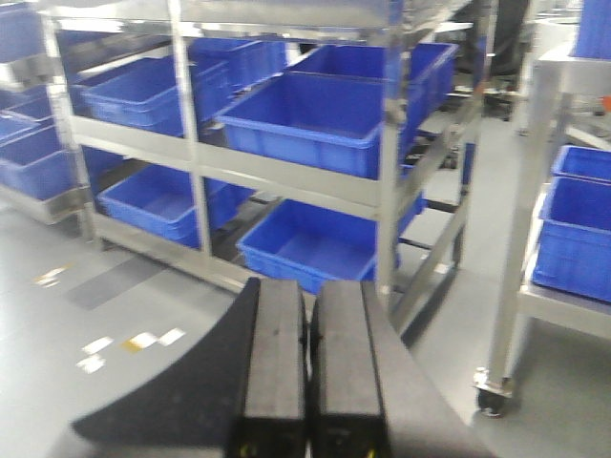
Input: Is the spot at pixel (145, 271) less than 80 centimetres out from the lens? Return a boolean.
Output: false
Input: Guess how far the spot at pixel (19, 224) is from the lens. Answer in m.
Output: 2.319 metres
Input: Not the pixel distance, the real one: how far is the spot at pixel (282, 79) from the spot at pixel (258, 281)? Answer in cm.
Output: 150.4 centimetres
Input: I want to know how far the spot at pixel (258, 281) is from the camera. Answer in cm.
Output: 10.5 centimetres
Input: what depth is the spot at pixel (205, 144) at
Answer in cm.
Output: 145.2 centimetres
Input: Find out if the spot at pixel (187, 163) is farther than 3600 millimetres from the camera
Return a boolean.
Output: false
